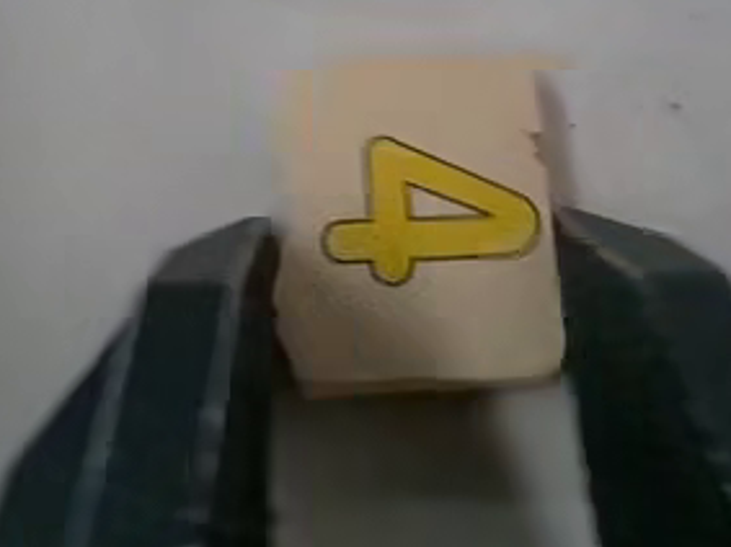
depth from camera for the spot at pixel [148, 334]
The camera is 7.7cm from the spot at pixel [148, 334].
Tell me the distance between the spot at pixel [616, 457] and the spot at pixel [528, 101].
3.9cm
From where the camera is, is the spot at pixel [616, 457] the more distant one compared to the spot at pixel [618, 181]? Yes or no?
no
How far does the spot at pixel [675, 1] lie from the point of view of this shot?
Somewhere near 11.6cm.
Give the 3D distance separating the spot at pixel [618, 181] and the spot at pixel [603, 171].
The distance is about 0.2cm.
